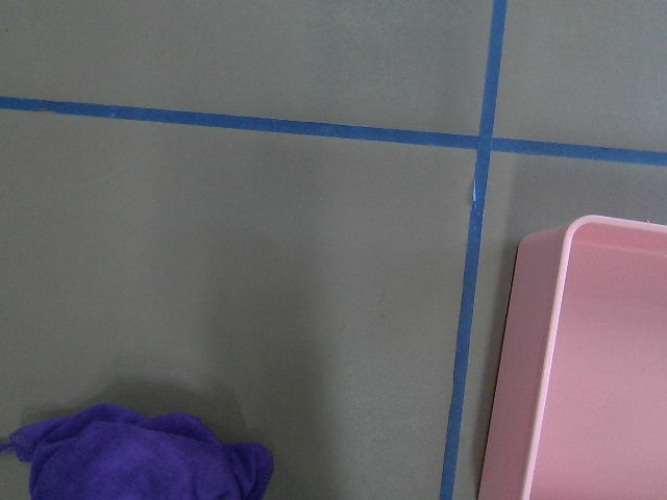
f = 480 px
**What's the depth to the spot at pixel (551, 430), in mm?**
364 millimeters

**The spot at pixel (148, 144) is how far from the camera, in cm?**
37.4 centimeters

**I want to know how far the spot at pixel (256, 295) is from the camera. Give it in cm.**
37.4 centimeters

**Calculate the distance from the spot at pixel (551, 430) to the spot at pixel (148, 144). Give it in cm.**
37.9 centimeters

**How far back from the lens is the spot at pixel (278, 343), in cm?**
37.5 centimeters

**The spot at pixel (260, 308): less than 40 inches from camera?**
yes

